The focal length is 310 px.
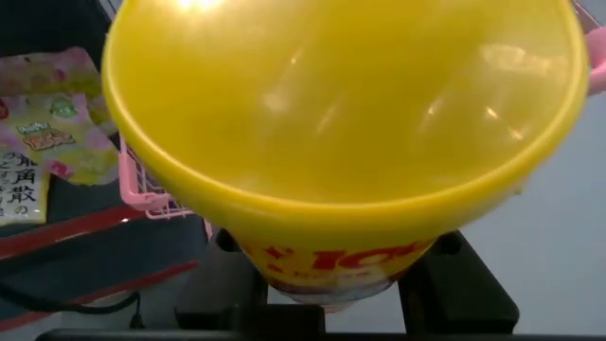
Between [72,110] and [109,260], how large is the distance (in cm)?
62.3

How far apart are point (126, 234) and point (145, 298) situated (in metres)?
0.221

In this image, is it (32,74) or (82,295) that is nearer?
(32,74)

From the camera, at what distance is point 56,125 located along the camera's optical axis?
498 millimetres

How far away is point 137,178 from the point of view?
0.423 metres

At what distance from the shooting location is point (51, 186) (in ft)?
2.024

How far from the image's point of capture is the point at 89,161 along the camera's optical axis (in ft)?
1.864

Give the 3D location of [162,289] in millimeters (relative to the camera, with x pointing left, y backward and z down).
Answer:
(453, -1005, 385)

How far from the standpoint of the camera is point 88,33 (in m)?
0.545

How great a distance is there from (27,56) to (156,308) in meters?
0.798

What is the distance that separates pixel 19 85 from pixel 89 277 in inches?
24.87

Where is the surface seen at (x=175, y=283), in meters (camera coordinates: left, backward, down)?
(0.413, -1.012, 0.369)

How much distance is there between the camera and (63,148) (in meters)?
0.535

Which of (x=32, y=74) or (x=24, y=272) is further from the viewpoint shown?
(x=24, y=272)

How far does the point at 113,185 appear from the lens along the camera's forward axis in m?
0.626

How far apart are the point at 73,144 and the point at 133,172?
0.666 ft

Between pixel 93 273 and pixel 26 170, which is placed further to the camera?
pixel 93 273

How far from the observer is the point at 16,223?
0.579 metres

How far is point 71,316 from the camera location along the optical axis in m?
0.954

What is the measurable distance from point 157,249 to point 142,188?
614mm

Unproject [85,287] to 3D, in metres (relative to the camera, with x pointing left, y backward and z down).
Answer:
(0.639, -0.913, 0.345)
